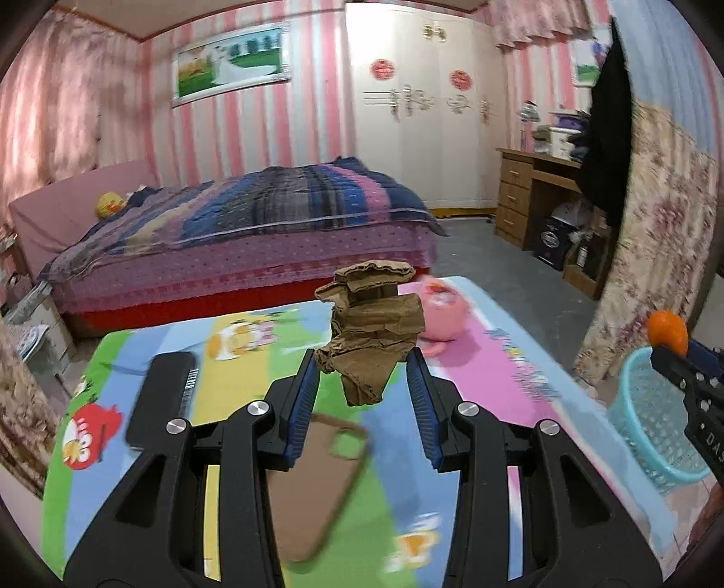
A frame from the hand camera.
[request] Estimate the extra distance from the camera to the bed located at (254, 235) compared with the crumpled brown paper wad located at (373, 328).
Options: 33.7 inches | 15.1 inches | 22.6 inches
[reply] 33.7 inches
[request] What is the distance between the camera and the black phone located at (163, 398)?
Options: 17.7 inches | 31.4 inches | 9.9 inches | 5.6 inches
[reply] 9.9 inches
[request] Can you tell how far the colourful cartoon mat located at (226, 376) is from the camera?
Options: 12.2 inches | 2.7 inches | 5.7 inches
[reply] 12.2 inches
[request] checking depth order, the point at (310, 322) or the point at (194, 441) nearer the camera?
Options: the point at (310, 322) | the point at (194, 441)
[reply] the point at (194, 441)
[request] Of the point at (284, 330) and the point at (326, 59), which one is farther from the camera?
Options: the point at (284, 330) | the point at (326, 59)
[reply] the point at (326, 59)
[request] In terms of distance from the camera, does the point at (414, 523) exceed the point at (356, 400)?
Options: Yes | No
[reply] Yes
